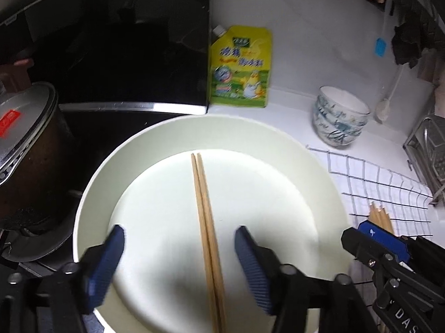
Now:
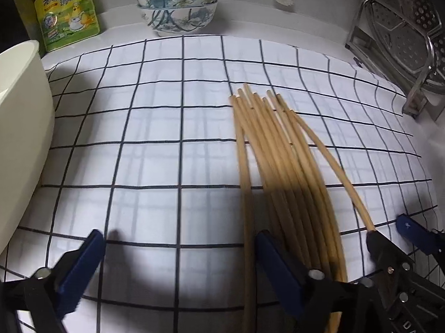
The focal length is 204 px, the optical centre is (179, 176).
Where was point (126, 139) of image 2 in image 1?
hidden
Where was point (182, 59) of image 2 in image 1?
[348, 176]
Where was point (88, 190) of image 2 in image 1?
hidden
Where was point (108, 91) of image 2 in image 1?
hidden
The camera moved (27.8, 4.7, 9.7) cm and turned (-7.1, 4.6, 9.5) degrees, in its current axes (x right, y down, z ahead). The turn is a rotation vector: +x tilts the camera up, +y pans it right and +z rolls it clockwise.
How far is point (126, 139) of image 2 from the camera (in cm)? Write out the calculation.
In image 1: hidden, so can't triangulate
Estimated depth ≈ 15.9 cm
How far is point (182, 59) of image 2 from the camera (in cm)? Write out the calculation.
In image 1: (348, 176)
Lens distortion: too large to triangulate
Estimated depth ≈ 20.5 cm
